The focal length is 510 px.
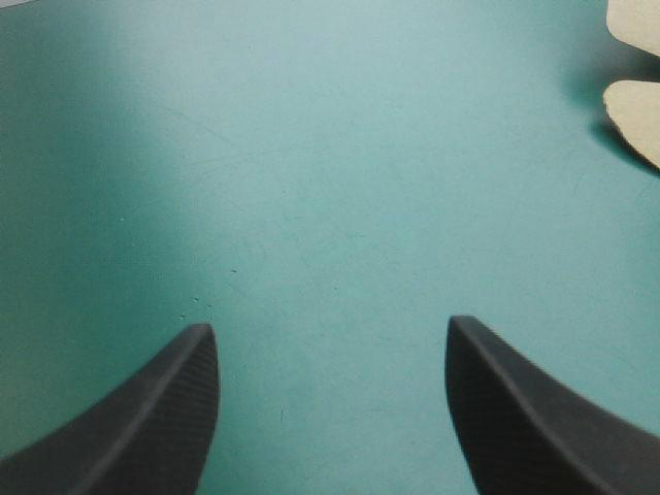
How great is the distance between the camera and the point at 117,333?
297 millimetres

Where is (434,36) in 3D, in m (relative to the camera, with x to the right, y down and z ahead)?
(0.100, -0.171, 0.472)

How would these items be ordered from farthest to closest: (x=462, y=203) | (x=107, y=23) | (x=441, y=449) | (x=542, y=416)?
1. (x=107, y=23)
2. (x=462, y=203)
3. (x=441, y=449)
4. (x=542, y=416)

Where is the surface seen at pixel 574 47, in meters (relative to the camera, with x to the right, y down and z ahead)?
(0.217, -0.152, 0.449)

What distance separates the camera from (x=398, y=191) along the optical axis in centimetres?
36.0

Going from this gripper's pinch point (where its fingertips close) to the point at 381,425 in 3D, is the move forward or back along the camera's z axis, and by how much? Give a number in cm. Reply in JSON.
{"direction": "forward", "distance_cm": 14.1}

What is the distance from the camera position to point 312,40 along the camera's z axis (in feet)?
1.57

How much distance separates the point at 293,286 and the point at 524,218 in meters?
0.16

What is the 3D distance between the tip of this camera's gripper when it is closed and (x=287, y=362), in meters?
0.17

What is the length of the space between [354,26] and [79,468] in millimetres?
481

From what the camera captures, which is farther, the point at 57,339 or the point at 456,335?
the point at 57,339

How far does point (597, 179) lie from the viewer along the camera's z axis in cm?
35.8

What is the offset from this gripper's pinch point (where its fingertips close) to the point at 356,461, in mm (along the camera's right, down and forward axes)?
(13, 86, 131)

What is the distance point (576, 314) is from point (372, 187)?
151 millimetres

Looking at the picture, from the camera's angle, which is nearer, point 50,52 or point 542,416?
point 542,416

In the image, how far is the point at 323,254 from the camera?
328mm

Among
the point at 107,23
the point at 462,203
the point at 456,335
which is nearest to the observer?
the point at 456,335

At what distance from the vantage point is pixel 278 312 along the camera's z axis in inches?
11.92

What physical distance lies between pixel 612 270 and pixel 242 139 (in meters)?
0.27

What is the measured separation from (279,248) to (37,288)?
0.494 ft

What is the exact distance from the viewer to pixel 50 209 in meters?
0.36

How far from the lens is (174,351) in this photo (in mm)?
100

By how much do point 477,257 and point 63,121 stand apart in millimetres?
338

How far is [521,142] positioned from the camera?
38.4 centimetres

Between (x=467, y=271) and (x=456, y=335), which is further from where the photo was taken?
(x=467, y=271)

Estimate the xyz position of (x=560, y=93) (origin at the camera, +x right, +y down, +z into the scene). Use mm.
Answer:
(189, -104, 415)

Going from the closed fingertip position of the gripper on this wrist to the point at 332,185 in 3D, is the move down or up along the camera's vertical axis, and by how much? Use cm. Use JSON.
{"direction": "up", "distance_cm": 5.8}
